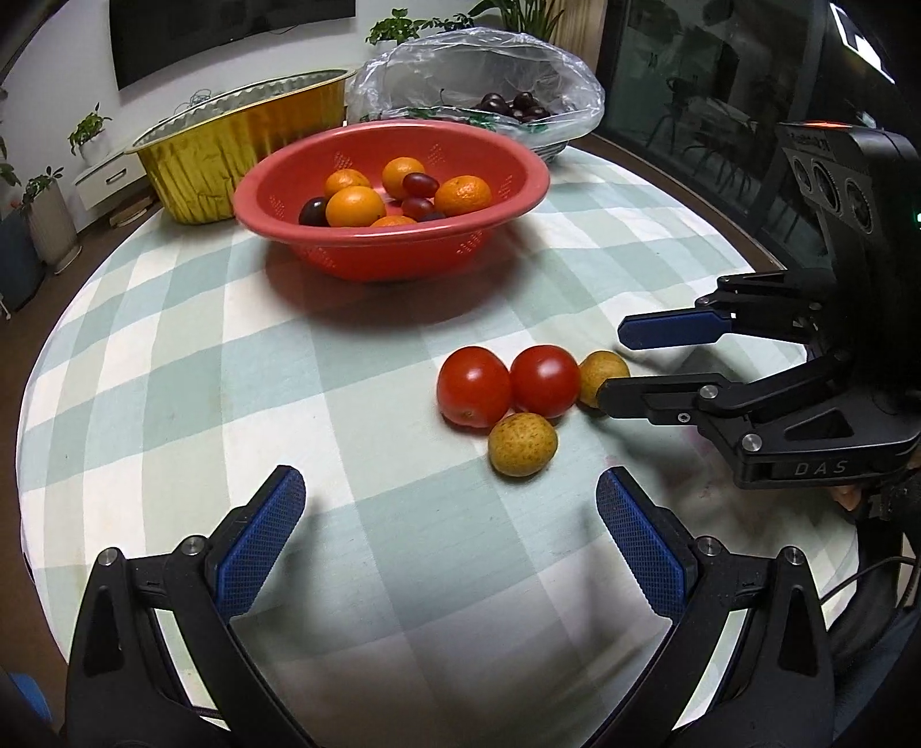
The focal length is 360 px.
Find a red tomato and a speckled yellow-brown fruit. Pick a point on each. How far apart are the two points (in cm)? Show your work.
Red tomato: pixel (475, 385), depth ≈ 13.2 cm
Speckled yellow-brown fruit: pixel (522, 440), depth ≈ 12.2 cm
Offset across the image ≈ 2.5 cm
Depth offset = 13.2 - 12.2 = 1.0 cm
Total distance = √(offset across the image² + depth offset²) = √(2.5² + 1.0²) = 2.7 cm
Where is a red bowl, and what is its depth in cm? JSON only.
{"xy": [270, 198], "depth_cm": 19.0}
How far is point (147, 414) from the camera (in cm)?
13.8
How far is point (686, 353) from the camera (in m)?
0.182
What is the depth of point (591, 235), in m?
0.250
